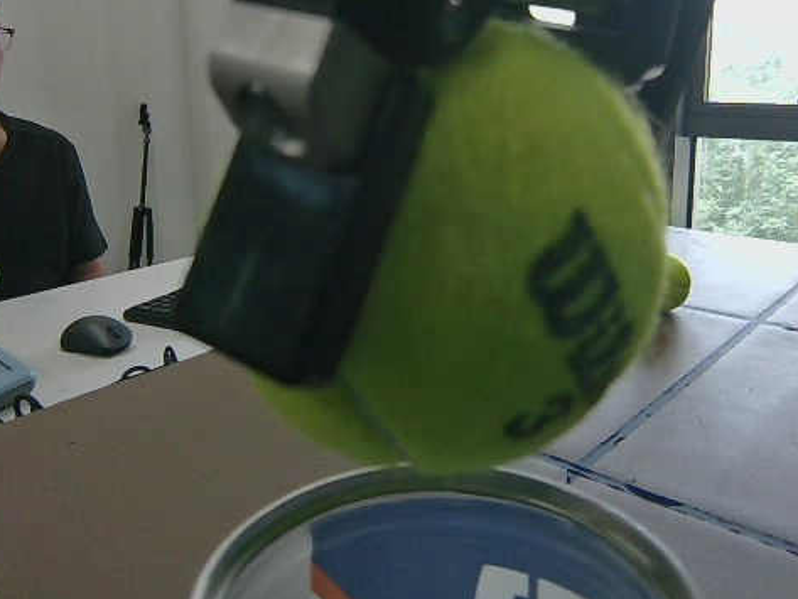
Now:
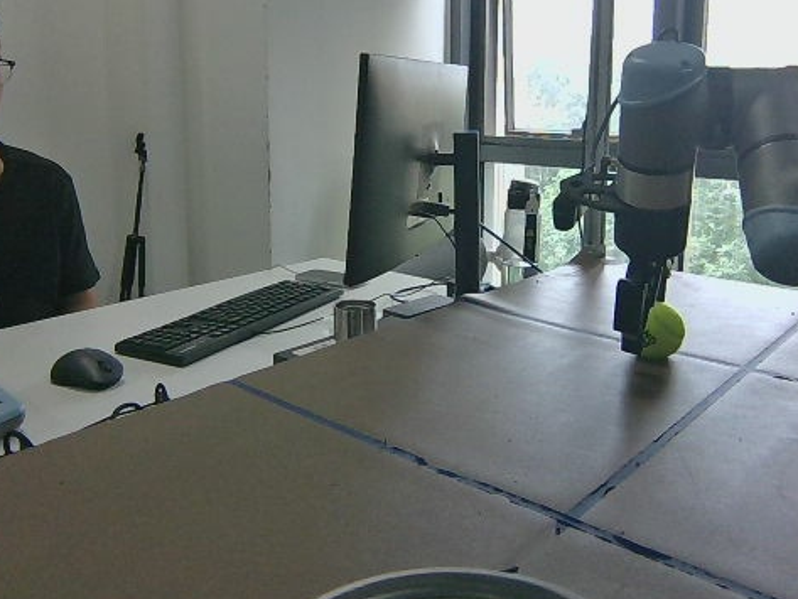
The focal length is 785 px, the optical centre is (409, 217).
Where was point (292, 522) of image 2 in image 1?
[303, 476]
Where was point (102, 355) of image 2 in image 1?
[110, 321]
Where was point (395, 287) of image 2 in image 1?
hidden
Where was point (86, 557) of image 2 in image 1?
[98, 513]
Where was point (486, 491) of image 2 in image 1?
hidden
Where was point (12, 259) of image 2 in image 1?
[19, 229]
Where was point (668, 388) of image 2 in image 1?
[677, 341]
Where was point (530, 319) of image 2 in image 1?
hidden
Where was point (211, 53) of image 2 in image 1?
[212, 20]
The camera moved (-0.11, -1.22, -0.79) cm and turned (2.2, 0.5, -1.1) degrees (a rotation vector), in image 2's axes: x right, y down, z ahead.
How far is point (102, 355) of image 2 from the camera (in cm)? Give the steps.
Match in image 1: (110, 321)
Lens distortion: small
Corrected for the turn = (110, 321) rotated by (-2.2, -0.5, 1.1) degrees = (98, 346)
Parallax in y = 346 − 355 = -9 px, too small to triangulate
Depth ≈ 108.9 cm
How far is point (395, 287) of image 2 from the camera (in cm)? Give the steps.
Match in image 1: hidden, so can't triangulate
Depth ≈ 157.6 cm
